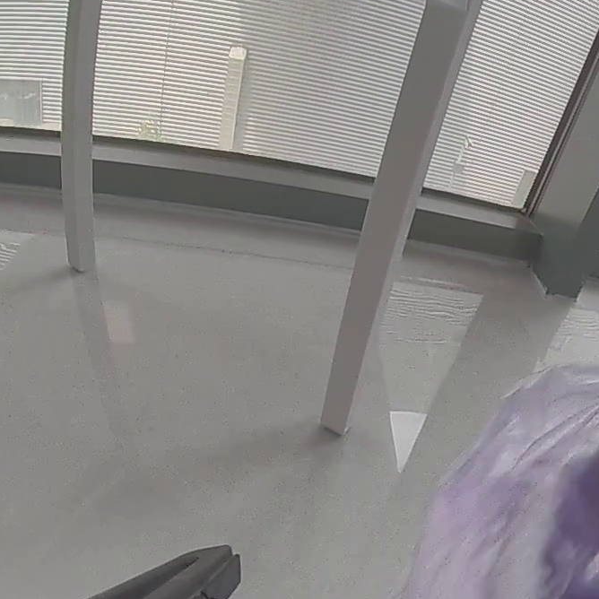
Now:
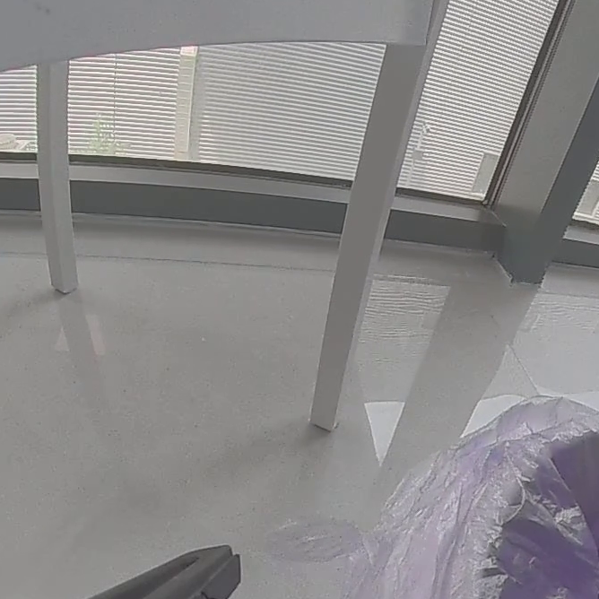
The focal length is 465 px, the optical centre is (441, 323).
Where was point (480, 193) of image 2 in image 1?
[519, 201]
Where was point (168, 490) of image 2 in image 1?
[162, 481]
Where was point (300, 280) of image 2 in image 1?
[325, 276]
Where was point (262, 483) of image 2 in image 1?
[264, 484]
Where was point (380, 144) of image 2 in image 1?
[417, 123]
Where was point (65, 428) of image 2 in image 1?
[63, 406]
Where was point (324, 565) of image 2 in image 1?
[322, 578]
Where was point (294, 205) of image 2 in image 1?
[325, 204]
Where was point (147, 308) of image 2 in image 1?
[164, 293]
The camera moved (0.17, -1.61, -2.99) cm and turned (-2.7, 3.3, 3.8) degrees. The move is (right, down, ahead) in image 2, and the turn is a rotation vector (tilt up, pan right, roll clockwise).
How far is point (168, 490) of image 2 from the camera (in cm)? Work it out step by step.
Same point in image 1: (162, 481)
Lens distortion: too large to triangulate
Depth by eye ≈ 33.7 cm
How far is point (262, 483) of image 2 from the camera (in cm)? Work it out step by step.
Same point in image 1: (264, 484)
Lens distortion: too large to triangulate
Depth by eye ≈ 37.3 cm
